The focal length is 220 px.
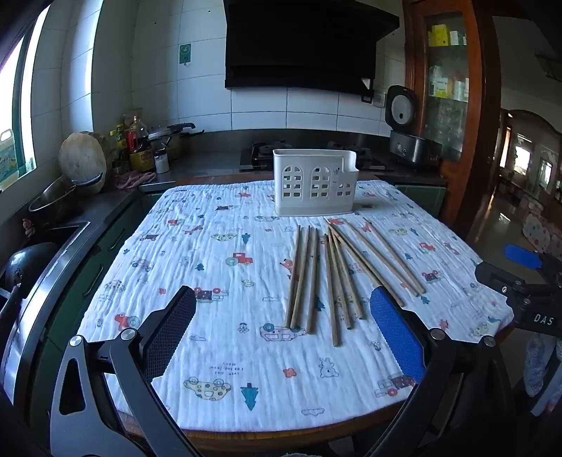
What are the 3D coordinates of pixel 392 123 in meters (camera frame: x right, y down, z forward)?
(0.677, -0.646, 1.118)

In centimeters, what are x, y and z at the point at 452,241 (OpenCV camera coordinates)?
(41.4, 3.4, 41.2)

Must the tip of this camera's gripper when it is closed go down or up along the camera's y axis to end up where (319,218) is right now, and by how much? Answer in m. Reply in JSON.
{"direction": "up", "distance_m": 0.054}

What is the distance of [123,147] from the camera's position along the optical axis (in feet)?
2.630

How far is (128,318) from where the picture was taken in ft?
0.760

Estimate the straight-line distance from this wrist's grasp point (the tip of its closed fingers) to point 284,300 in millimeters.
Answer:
174

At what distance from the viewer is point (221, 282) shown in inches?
12.47

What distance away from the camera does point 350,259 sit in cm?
36.5

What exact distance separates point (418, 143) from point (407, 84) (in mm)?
608

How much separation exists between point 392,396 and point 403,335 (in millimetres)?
179

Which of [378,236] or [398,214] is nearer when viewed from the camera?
[378,236]

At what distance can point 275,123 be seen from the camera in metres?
1.215

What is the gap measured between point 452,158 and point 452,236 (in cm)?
88.6

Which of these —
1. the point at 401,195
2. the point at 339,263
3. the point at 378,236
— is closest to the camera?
the point at 339,263

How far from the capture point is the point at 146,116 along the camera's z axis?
1025 millimetres

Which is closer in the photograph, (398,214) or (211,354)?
(211,354)

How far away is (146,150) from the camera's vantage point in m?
0.833

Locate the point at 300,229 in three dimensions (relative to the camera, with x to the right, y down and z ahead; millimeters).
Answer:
(35, 4, 445)

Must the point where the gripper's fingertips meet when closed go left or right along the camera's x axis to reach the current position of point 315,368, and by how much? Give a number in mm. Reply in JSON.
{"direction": "right", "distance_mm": 36}

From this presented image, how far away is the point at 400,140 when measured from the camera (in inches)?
40.81

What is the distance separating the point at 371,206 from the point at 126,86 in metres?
1.452

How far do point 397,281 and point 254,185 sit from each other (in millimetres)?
501

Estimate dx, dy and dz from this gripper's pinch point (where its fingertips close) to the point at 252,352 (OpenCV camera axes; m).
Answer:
(-0.035, 0.110, 0.088)

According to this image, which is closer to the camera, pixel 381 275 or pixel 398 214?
pixel 381 275

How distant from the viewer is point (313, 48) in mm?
905

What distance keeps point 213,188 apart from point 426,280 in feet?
2.015

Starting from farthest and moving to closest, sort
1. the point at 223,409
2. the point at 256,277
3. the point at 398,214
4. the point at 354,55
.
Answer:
the point at 354,55 > the point at 398,214 > the point at 256,277 > the point at 223,409
